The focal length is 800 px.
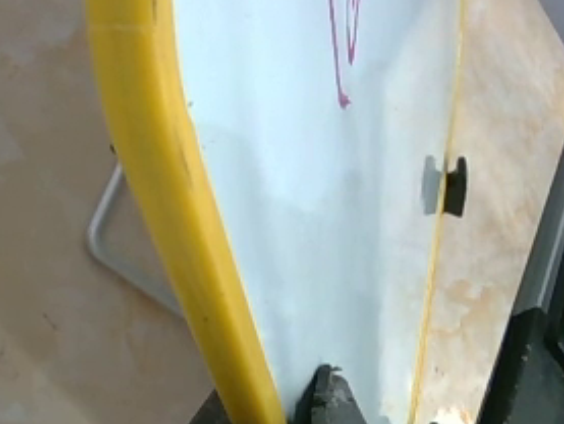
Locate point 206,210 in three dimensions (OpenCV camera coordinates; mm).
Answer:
(-8, 0, 82)

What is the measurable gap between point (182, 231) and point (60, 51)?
0.224 meters

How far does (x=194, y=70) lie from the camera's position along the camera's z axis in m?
0.079

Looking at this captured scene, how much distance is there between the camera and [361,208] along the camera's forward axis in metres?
0.179

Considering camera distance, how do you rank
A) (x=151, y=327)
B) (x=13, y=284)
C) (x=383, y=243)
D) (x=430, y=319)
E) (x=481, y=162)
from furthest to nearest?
(x=481, y=162) > (x=430, y=319) > (x=151, y=327) > (x=13, y=284) > (x=383, y=243)

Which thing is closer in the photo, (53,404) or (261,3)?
(261,3)

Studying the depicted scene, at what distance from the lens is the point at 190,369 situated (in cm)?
27.5

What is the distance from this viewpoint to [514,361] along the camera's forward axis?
0.447 m

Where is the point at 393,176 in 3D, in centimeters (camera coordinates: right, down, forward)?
(3.1, -1.0, 22.6)

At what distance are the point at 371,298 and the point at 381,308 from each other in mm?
21

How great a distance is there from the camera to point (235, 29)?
9.0 cm

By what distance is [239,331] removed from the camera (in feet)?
0.308

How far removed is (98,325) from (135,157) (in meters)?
0.189

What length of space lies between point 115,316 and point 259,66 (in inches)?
6.99

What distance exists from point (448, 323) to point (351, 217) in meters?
0.268

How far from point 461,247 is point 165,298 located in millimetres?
227

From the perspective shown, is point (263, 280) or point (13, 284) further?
point (13, 284)

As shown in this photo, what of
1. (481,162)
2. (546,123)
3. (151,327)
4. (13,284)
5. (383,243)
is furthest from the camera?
(546,123)

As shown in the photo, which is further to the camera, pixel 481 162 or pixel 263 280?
pixel 481 162

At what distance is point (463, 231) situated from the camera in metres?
0.463

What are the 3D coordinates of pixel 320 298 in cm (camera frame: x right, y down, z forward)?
(0.7, 1.6, 14.1)

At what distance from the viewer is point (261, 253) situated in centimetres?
10.4

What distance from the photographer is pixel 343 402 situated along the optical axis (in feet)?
0.418
